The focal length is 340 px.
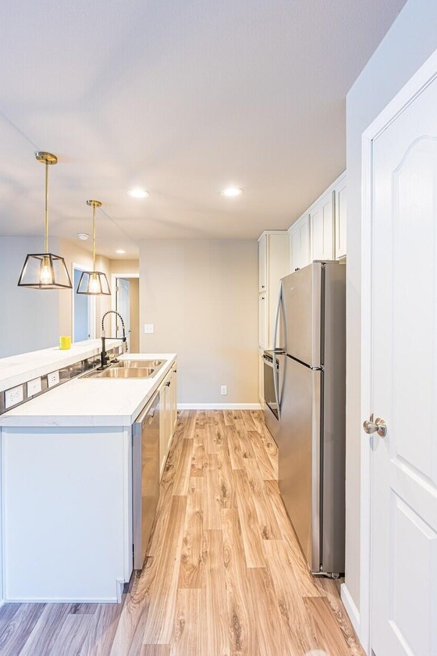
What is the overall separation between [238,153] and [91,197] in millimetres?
1494

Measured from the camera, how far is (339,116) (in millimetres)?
1746

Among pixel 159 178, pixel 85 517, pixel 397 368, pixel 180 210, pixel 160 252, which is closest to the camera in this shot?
pixel 397 368

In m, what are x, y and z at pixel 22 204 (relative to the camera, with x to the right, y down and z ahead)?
(-1.85, -1.17, 3.09)

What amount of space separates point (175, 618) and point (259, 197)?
285 centimetres

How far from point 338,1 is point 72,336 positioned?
17.1 ft

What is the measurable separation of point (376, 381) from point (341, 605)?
1.11m

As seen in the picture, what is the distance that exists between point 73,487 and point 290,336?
4.64 feet

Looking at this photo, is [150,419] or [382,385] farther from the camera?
[150,419]

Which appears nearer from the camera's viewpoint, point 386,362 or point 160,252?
point 386,362

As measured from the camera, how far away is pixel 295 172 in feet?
7.98

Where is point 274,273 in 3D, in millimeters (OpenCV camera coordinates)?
(669, -665, 4088)

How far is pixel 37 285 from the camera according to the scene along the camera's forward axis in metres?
2.13

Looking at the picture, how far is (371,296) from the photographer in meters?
1.33

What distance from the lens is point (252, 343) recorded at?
4.67m

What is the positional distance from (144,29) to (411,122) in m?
0.98

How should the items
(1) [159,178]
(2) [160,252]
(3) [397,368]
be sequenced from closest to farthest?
(3) [397,368] → (1) [159,178] → (2) [160,252]

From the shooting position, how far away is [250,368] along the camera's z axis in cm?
468

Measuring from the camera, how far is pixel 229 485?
267 cm

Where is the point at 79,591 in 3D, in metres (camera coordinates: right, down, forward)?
(-0.64, 1.20, 1.58)

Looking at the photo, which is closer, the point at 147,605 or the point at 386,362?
the point at 386,362

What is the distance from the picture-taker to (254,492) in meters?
2.58

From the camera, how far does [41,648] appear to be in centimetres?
137
